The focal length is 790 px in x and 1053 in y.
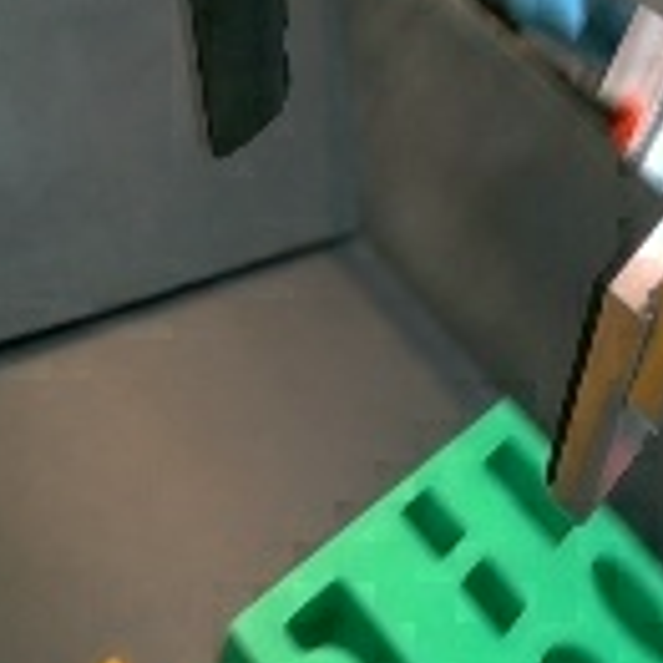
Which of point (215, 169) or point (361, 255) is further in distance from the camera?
point (361, 255)

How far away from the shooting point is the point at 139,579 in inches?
14.25

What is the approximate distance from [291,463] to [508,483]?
127mm

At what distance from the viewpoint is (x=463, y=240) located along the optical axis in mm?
576

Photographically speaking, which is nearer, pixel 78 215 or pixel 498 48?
pixel 78 215

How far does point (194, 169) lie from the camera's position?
20.07 inches

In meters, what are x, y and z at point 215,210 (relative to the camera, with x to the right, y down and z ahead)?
(-0.075, -0.058, 0.520)

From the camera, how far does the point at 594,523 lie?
0.432 meters

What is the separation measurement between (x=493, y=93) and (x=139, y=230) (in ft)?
0.839

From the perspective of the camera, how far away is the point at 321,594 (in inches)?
13.14

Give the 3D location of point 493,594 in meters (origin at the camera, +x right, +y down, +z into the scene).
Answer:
(0.080, 0.098, 0.382)

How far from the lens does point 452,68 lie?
57.8 cm

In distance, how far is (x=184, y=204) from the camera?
50.2 centimetres

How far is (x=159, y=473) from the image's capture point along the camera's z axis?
0.405 meters

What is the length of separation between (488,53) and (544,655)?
0.330 m

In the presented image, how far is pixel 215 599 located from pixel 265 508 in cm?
5.7

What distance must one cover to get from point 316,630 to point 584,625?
0.447ft

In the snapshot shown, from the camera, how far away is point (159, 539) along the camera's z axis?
38.0 centimetres

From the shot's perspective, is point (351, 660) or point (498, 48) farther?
point (498, 48)

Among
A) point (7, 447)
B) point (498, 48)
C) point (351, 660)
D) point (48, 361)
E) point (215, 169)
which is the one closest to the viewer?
point (351, 660)

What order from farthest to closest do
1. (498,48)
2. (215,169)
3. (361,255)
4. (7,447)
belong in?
1. (361,255)
2. (498,48)
3. (215,169)
4. (7,447)

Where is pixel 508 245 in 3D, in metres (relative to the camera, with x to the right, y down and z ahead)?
(0.125, -0.045, 0.557)

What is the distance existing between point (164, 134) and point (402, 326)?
192mm
